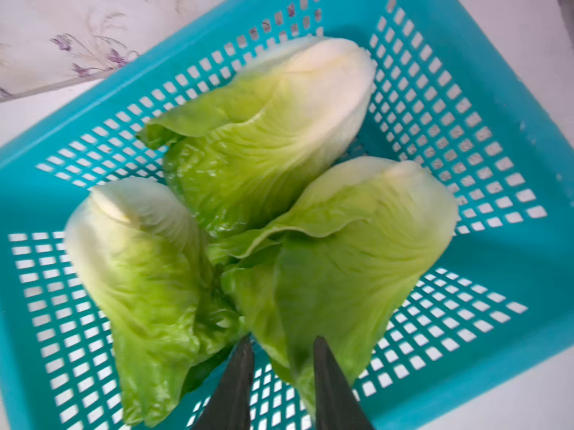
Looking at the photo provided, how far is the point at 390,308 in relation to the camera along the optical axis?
0.468 feet

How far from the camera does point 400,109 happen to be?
0.204m

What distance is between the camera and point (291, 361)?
10.9 centimetres

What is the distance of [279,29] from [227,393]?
0.218 m

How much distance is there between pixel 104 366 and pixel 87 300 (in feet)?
0.172

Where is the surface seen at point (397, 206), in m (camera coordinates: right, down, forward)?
(0.068, -0.005, 0.151)

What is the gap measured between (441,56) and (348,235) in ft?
0.413

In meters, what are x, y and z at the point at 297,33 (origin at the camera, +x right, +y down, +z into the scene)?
(0.008, -0.137, 0.194)

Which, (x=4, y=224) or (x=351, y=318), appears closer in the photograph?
(x=351, y=318)

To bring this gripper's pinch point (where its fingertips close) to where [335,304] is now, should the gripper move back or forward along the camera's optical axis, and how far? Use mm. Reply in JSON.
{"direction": "forward", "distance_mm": 32}

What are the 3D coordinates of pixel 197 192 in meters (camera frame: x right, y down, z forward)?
(-0.061, -0.014, 0.162)

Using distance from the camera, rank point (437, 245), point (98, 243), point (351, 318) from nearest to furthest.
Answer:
point (351, 318) → point (437, 245) → point (98, 243)

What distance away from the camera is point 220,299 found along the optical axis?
17.1 centimetres

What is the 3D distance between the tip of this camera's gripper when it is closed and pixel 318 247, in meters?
0.053

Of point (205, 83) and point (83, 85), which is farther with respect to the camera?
point (83, 85)

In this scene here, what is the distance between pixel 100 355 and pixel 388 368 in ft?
0.708

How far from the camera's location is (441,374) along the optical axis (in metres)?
0.132

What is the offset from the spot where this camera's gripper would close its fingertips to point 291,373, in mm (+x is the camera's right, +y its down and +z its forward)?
(4, 17, 14)

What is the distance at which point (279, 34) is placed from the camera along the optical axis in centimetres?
19.0

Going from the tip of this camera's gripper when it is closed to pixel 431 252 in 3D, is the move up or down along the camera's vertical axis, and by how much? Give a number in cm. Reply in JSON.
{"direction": "up", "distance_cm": 2.8}

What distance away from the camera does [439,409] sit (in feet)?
0.416

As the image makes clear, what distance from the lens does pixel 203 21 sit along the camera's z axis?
0.171 metres

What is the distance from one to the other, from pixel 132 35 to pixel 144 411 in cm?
37.9

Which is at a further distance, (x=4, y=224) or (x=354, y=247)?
(x=4, y=224)

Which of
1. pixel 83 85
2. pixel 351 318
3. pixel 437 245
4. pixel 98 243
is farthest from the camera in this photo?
pixel 83 85

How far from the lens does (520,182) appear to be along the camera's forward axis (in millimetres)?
149

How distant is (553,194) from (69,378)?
1.075ft
